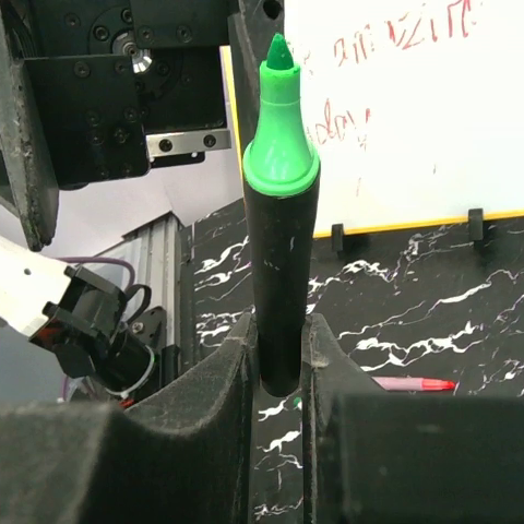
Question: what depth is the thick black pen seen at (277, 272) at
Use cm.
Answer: 11.2 cm

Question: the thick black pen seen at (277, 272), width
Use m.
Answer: 0.015 m

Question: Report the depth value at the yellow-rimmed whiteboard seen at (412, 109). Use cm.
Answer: 47.5 cm

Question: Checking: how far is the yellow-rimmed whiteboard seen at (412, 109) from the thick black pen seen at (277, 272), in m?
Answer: 0.413 m

